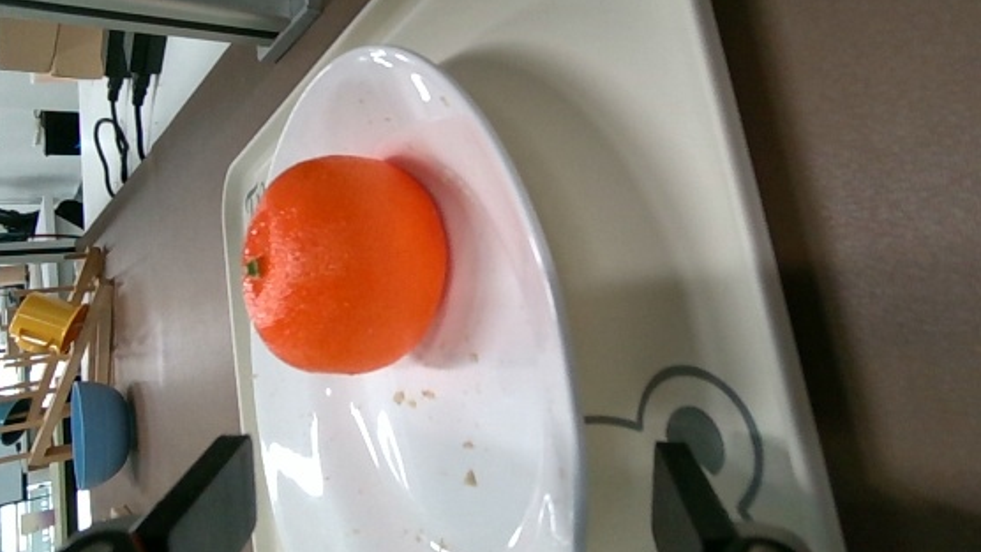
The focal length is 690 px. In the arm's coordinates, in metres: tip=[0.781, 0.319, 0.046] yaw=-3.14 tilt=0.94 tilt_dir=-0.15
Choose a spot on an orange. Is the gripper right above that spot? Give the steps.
Orange: pixel (346, 263)
Where the gripper would land: (595, 419)
Gap right in the picture ≈ -0.057 m
Gap up in the picture ≈ 0.043 m
Picture right, in the arm's axes = (cos(yaw), sin(yaw)) = (cos(-3.14), sin(-3.14)) = (-1.000, -0.002)
Picture up, in the arm's axes = (-sin(yaw), cos(yaw)) = (0.002, -1.000)
Move = gap right × picture right + gap up × picture up = -0.057 × (-1.000, -0.002) + 0.043 × (0.002, -1.000) = (0.057, -0.043) m
New position = tip + move = (0.781, 0.319) + (0.057, -0.043) = (0.838, 0.276) m
Distance to move = √(0.057² + (-0.043)²) = 0.071 m
Lined up (within 0.02 m)? 0.071 ≥ 0.02, so no
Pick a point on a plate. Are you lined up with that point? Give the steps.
Plate: pixel (468, 489)
Where the gripper would land: (595, 419)
Gap right in the picture ≈ -0.053 m
Gap up in the picture ≈ -0.035 m
Picture right, in the arm's axes = (cos(yaw), sin(yaw)) = (cos(-3.14), sin(-3.14)) = (-1.000, -0.002)
Picture up, in the arm's axes = (-sin(yaw), cos(yaw)) = (0.002, -1.000)
Move = gap right × picture right + gap up × picture up = -0.053 × (-1.000, -0.002) + (-0.035) × (0.002, -1.000) = (0.053, 0.035) m
New position = tip + move = (0.781, 0.319) + (0.053, 0.035) = (0.834, 0.354) m
Distance to move = √(0.053² + 0.035²) = 0.064 m
Lined up (within 0.02 m)? 0.064 ≥ 0.02, so no
